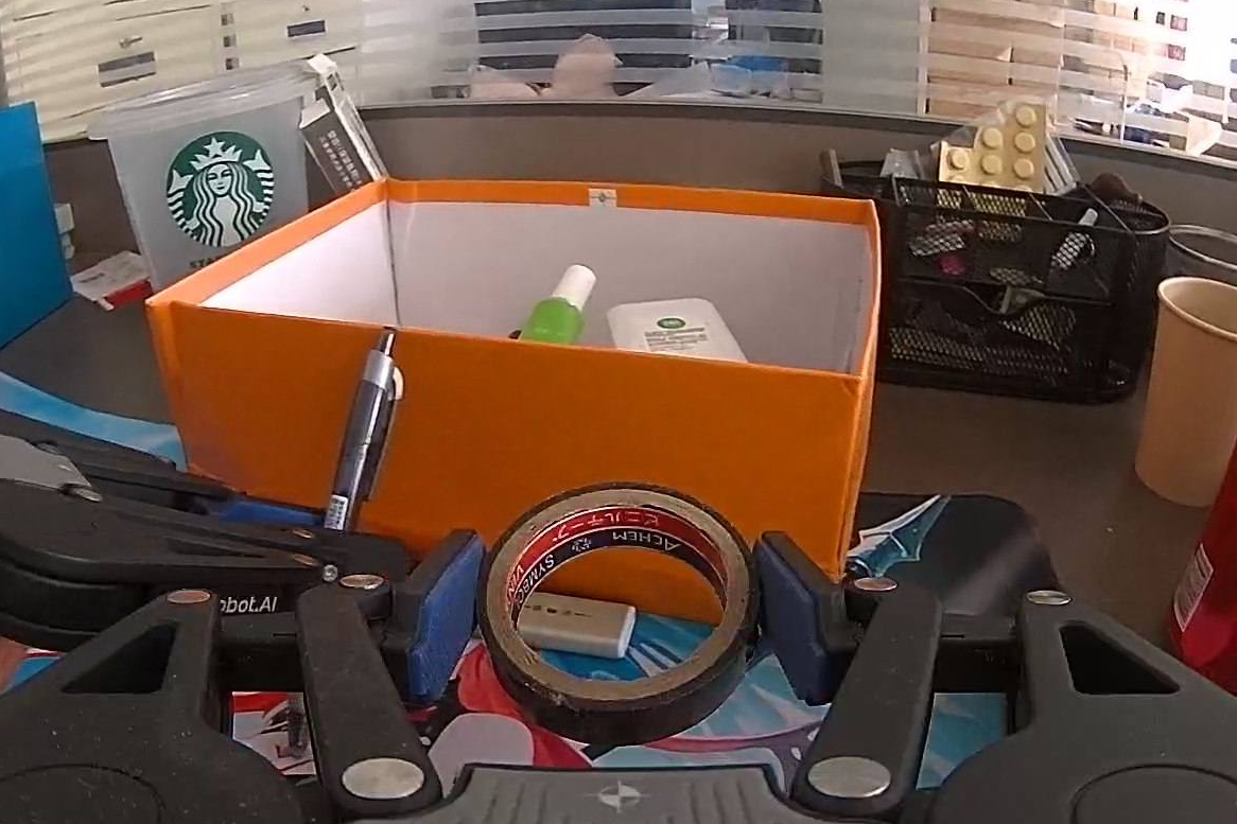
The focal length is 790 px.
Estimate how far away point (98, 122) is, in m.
0.41
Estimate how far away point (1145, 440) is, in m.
0.32
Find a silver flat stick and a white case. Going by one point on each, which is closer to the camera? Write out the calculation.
Silver flat stick: at (582, 624), depth ≈ 25.9 cm
White case: at (676, 327), depth ≈ 35.3 cm
Comparison: 25.9 < 35.3
Closer: silver flat stick
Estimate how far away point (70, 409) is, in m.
0.41
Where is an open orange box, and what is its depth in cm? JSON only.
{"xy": [602, 420], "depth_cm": 23.9}
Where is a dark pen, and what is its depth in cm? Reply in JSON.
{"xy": [363, 436], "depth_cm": 23.1}
